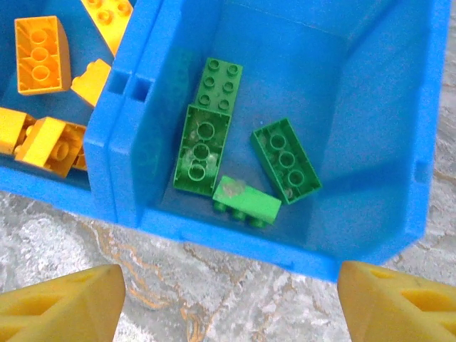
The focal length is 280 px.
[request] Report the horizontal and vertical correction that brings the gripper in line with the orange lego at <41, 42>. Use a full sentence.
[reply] The gripper is lined up with the orange lego at <41, 42> once it moves 0.149 m to the left and 0.071 m up.
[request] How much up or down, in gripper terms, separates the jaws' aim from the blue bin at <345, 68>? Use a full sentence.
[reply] In the wrist camera image, the vertical offset of the blue bin at <345, 68> from the gripper's pointing line is 0.049 m up.
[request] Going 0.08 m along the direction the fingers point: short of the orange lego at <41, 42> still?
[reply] yes
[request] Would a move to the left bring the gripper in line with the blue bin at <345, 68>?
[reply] no
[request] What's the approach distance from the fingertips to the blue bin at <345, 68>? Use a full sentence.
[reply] Along the tool axis, the blue bin at <345, 68> sits beyond the tool tip by 0.206 m.
